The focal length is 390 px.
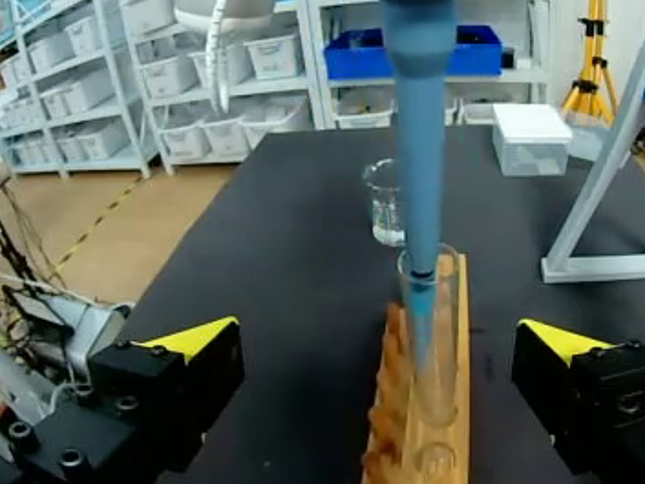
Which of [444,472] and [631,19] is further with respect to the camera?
[631,19]

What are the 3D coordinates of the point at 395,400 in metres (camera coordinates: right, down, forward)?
(0.053, 0.126, 0.280)

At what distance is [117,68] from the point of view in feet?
7.093

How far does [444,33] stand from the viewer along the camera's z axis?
0.228ft

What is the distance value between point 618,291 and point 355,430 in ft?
0.952

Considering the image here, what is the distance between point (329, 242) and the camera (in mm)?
470

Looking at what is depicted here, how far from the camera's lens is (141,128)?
2.510 meters

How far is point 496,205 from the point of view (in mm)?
461

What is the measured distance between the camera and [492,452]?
23.7cm

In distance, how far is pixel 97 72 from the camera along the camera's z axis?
2428mm

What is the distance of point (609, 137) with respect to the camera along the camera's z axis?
0.247m

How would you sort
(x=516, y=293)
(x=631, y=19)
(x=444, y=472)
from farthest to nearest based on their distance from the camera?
(x=631, y=19)
(x=516, y=293)
(x=444, y=472)

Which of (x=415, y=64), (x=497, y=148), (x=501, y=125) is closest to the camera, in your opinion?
(x=415, y=64)

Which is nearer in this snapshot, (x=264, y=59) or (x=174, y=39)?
(x=264, y=59)

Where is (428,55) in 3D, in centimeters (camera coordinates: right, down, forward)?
(2.2, -3.9, 7.2)

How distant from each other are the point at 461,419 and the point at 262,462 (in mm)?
168

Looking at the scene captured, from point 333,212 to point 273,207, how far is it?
9.4cm

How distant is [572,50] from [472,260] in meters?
2.146

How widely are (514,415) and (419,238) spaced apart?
0.235 meters

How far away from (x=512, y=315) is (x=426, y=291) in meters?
0.256

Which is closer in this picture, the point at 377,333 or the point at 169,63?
the point at 377,333

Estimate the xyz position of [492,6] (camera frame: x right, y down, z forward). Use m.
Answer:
(0.946, -1.340, 1.748)

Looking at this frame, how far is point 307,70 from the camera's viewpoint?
180.2cm
